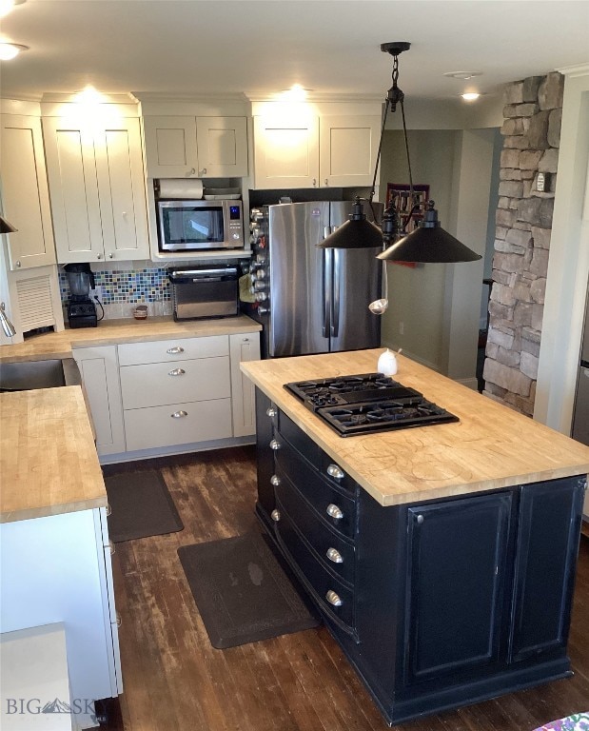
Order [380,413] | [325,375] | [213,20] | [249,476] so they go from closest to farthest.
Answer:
1. [213,20]
2. [380,413]
3. [325,375]
4. [249,476]

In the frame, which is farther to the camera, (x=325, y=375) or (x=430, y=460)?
(x=325, y=375)

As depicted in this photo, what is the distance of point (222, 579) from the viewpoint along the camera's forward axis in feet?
10.8

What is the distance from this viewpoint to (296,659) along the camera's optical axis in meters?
2.76

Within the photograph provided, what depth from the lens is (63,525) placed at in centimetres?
221

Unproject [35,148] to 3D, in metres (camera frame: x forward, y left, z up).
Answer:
(4.12, 1.59, 1.33)

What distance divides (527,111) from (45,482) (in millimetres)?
3252

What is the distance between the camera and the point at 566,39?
2650mm

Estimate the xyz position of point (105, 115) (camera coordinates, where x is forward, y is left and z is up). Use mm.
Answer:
(4309, 1217, 1606)

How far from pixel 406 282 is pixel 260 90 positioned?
2.86 m

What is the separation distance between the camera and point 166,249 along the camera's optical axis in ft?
15.1

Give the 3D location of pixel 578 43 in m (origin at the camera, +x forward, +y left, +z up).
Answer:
(2.72, -1.15, 1.31)

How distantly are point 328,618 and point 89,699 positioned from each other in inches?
39.8

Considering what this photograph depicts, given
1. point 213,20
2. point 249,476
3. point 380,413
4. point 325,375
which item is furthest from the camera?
point 249,476

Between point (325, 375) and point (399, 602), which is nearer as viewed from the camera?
point (399, 602)

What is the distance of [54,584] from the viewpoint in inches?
88.4

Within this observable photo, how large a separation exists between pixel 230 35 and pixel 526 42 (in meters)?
1.19

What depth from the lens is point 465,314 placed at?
578cm

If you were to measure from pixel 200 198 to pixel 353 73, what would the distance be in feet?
5.10

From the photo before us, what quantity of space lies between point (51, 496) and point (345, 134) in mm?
3333

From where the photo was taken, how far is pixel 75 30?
2359 millimetres

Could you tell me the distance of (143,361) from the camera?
14.7 feet
